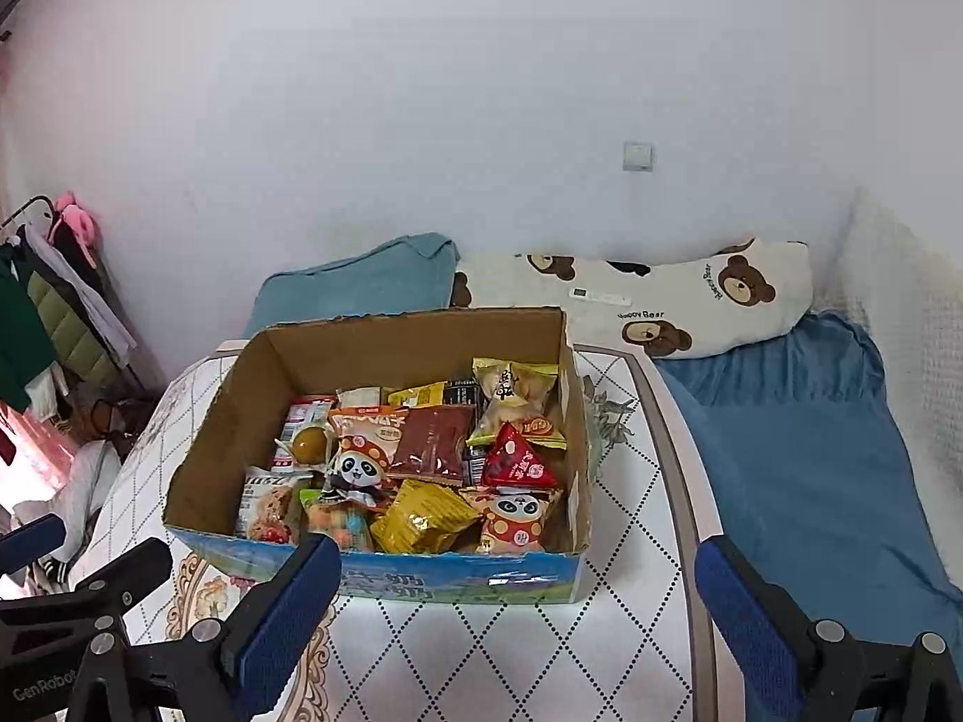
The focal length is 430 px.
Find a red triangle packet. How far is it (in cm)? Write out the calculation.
Position in the image: (516, 463)
Edges: (518, 488), (522, 436)
Span in the image = sqrt((522 - 518)^2 + (488 - 436)^2) = 52 px
Actual span: about 4.0 cm
Distance = focal length * actual span / span in the image = 430 * 4.0 / 52 = 33.1 cm
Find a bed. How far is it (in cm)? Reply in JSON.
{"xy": [799, 442], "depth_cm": 72.6}
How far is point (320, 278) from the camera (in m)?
1.13
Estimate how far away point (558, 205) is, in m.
1.00
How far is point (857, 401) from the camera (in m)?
0.76
